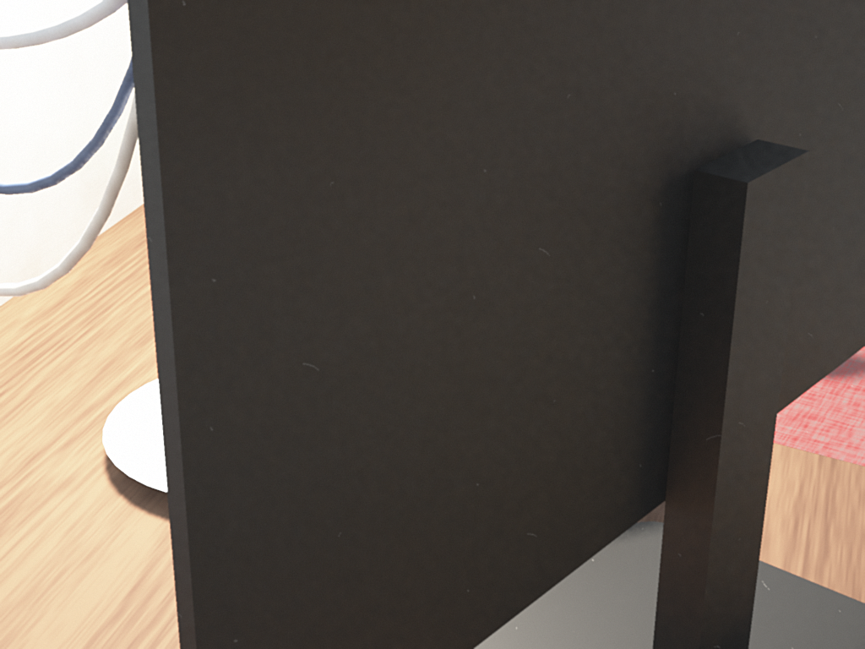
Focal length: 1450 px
Measured from the camera, pixel (834, 480) is 922 millimetres away.
The distance from the camera to pixel (591, 502) is 622 millimetres.
When pixel (847, 364) and pixel (833, 350) are compared by camera distance, the farther is pixel (847, 364).
The distance between the lens and pixel (246, 402) is 432 millimetres.
In camera coordinates, pixel (764, 391) has a depth of 668 millimetres.
The estimated depth of pixel (133, 350) from the camera is 1085 millimetres.
The straight-line distance between pixel (133, 350) and pixel (591, 502) is 549 millimetres.
Taking depth into account, pixel (834, 480) and pixel (847, 364) are 172 millimetres apart.
